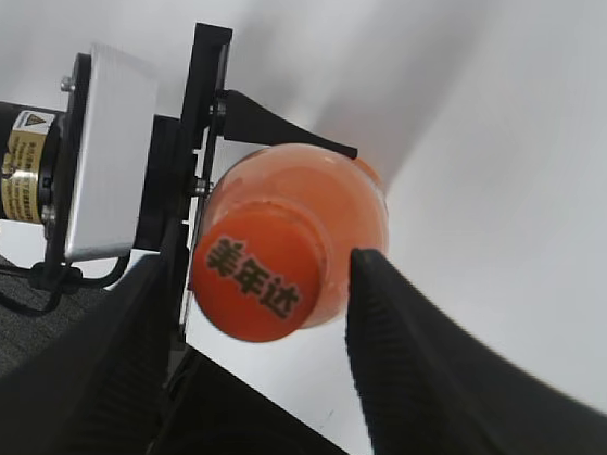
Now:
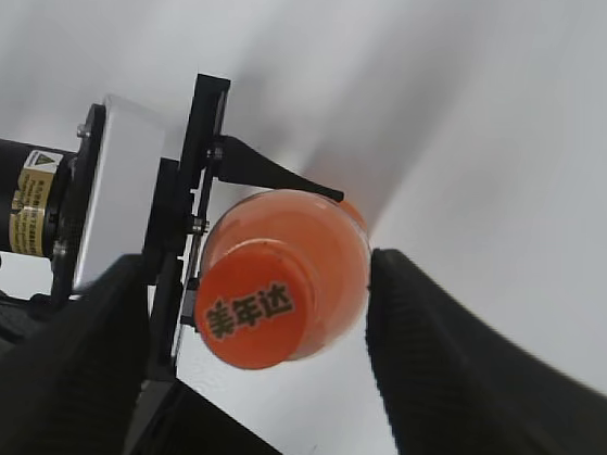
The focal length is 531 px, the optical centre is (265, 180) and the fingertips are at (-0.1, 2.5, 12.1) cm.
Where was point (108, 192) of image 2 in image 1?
[97, 152]
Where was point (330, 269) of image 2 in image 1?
[344, 230]
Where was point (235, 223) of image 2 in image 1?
[237, 181]
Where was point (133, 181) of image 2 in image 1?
[124, 140]
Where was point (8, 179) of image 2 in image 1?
out of view
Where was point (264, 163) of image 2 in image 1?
[271, 119]
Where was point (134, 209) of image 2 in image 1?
[128, 170]
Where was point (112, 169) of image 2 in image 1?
[101, 127]
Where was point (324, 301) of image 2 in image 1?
[337, 264]
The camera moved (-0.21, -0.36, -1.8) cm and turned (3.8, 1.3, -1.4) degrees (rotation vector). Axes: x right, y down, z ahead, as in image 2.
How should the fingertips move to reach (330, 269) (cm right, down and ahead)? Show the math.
Same point in image 1: (344, 230)
Lens distortion: small
With the camera's turn undone = (344, 230) rotated by (-3.8, -1.3, 1.4) degrees = (331, 267)
Parallax in y = 267 − 269 = -2 px, too small to triangulate
Depth ≈ 15.9 cm
Right of the camera = (x − centre x) × depth ÷ focal length = (330 − 265) × 15.9 ÷ 531 = 1.9 cm
Down from the camera = (y − centre y) × depth ÷ focal length = (269 − 180) × 15.9 ÷ 531 = 2.7 cm
Offset = (right, down, depth) − fingertips = (1.9, 2.7, 15.9) − (-0.1, 2.5, 12.1) = (2.0, 0.2, 3.8) cm
Between the fingers? no
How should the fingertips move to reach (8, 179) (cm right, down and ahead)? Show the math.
Same point in image 1: out of view, so can't triangulate
Depth ≈ 25.2 cm
Right of the camera = (x − centre x) × depth ÷ focal length = (8 − 265) × 25.2 ÷ 531 = -12.2 cm
Down from the camera = (y − centre y) × depth ÷ focal length = (179 − 180) × 25.2 ÷ 531 = 0.0 cm
Offset = (right, down, depth) − fingertips = (-12.2, 0.0, 25.2) − (-0.1, 2.5, 12.1) = (-12.1, -2.5, 13.1) cm
Between the fingers? no
